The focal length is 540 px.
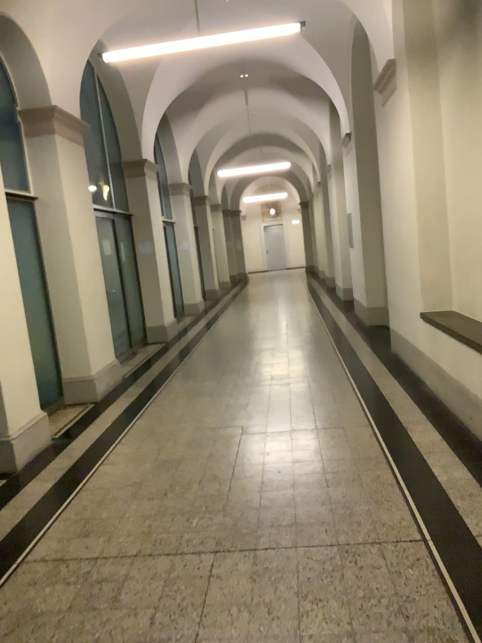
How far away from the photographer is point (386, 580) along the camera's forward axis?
2.31 metres

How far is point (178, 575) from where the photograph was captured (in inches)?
98.0

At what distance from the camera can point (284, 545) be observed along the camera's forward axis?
264 cm

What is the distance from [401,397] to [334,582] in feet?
8.53

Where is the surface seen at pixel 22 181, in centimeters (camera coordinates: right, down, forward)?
(-186, -114, 461)

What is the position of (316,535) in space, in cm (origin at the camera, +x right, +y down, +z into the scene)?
(38, 111, 270)

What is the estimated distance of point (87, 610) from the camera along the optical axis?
7.59ft

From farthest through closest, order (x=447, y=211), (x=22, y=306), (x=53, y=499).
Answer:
(x=447, y=211) → (x=22, y=306) → (x=53, y=499)

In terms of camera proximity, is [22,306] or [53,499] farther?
[22,306]

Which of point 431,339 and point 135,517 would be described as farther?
point 431,339

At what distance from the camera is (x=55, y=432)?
4672 mm

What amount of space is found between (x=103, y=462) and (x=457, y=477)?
7.89ft

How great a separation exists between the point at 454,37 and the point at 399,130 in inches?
38.3

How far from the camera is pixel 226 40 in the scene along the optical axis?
3967 mm

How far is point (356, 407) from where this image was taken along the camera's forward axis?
15.0 feet

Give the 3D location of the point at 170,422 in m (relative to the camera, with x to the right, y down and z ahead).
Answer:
(-0.61, 0.94, 4.72)

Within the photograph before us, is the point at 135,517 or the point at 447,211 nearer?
the point at 135,517

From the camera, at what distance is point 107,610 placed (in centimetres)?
230

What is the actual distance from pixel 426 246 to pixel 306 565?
131 inches

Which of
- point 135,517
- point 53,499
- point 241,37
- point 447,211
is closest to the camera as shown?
point 135,517

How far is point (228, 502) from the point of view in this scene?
3123mm

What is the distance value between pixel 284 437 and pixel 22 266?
2572 mm

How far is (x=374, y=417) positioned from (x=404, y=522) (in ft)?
5.21
